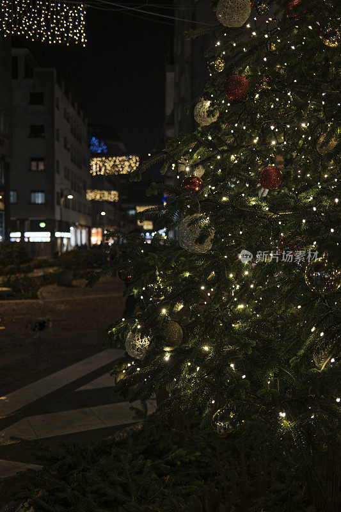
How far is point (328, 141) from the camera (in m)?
3.29
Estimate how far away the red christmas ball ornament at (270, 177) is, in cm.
349.6
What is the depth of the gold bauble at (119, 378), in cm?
414.5
